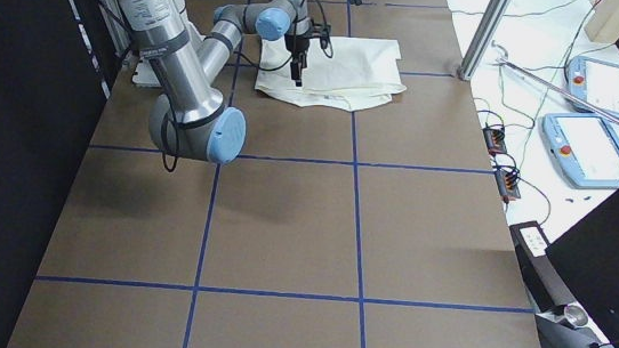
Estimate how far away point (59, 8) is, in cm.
112.6
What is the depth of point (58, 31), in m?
1.129
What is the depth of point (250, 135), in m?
1.295
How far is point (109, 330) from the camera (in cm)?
96.1
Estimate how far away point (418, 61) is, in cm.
149.6
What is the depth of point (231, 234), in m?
1.102
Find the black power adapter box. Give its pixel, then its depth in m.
(547, 289), 1.067 m
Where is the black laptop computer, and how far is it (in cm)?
(599, 260), 87.8 cm
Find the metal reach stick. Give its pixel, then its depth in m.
(561, 89), 1.531 m
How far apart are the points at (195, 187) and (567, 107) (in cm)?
132.8
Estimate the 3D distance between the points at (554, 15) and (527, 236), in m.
1.204
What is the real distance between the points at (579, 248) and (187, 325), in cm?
89.0
